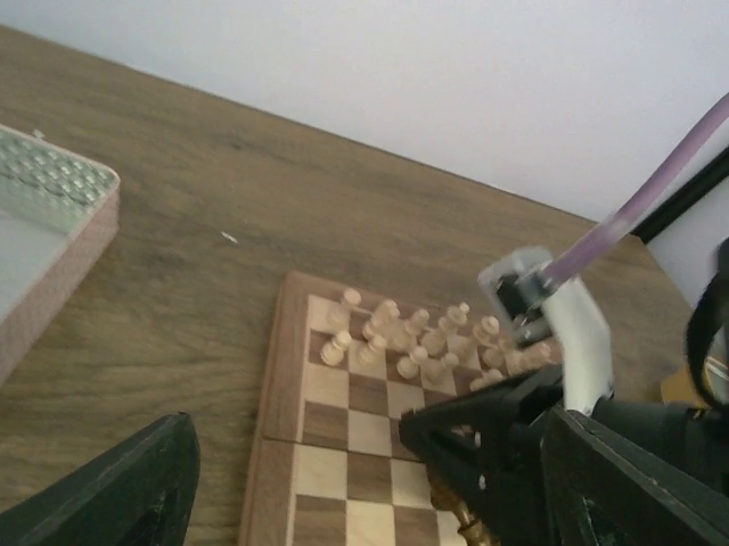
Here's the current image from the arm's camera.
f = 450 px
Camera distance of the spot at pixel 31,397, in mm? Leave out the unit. 250
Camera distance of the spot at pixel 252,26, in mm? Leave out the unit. 519
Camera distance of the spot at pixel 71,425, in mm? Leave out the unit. 249
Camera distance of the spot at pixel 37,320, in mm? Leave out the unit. 262
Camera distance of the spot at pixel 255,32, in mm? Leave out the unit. 524
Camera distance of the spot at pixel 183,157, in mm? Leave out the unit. 441
